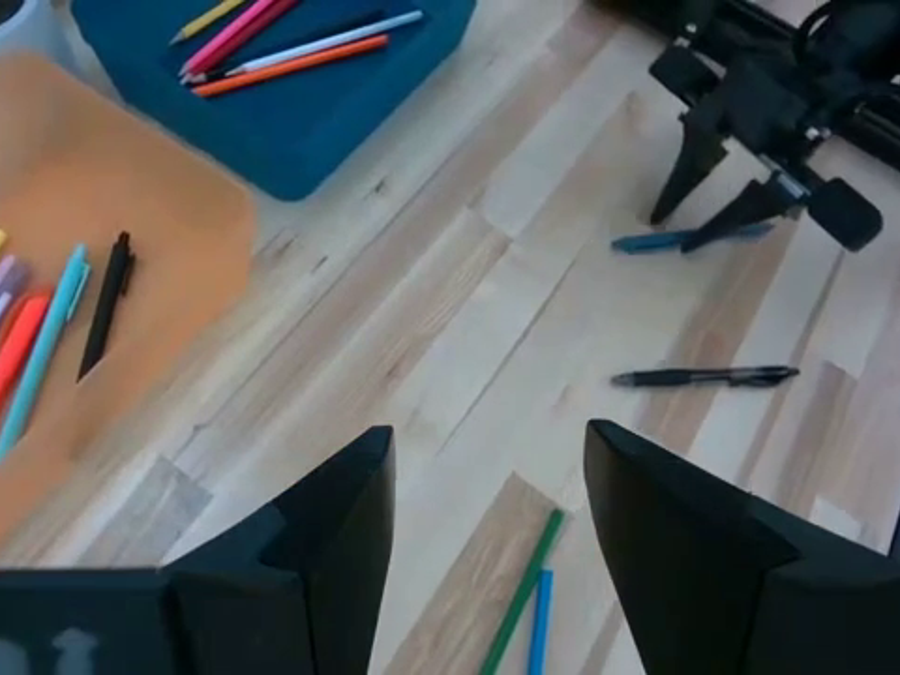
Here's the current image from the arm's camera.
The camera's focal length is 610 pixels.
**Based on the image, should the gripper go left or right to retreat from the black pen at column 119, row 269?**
right

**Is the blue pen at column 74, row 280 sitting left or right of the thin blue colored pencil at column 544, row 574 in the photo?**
left

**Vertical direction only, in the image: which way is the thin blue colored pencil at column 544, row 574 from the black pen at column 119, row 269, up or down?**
down

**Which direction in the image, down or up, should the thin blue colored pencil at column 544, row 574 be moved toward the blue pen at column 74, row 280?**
up

